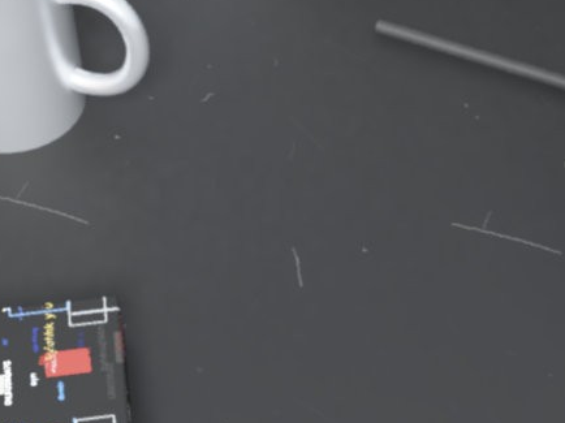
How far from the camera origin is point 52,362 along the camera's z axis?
1.771 feet

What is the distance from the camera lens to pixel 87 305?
1.827ft

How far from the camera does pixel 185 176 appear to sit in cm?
64.0

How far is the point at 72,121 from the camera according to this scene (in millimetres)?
659

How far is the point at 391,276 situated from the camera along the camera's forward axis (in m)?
0.603
